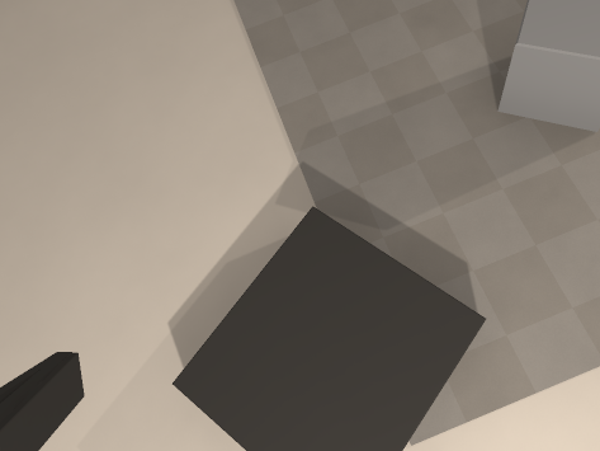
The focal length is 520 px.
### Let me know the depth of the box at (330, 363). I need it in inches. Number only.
10.4

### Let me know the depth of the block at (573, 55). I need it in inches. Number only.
10.2

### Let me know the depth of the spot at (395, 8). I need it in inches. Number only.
14.7

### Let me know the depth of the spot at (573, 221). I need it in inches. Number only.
11.4

